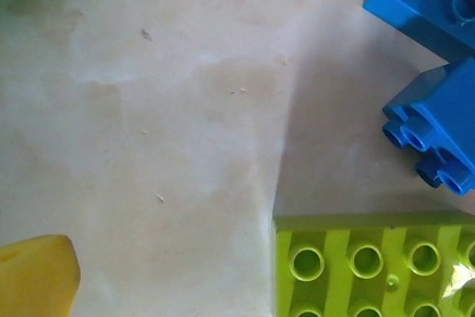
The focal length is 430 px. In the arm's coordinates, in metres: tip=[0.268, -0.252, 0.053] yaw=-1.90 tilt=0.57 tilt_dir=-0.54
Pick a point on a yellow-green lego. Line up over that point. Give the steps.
Yellow-green lego: at (381, 278)
Spot straight below the gripper: (278, 238)
Gap right in the image ≈ 0.028 m
Gap up in the image ≈ -0.011 m
Image right, in the arm's axes = (cos(yaw), sin(yaw)) = (cos(-1.90), sin(-1.90)) = (-0.323, -0.946)
Image up, in the arm's axes = (-sin(yaw), cos(yaw)) = (0.946, -0.323)
Move = gap right · image right + gap up · image up = 0.028 · (-0.323, -0.946) + (-0.011) · (0.946, -0.323) = (-0.019, -0.023) m
Goal = tip + move = (0.268, -0.252) + (-0.019, -0.023) = (0.249, -0.275) m
Length of the move = √((-0.019)² + (-0.023)²) = 0.030 m
Lined up before the move (within 0.02 m)? 0.030 ≥ 0.02, so no
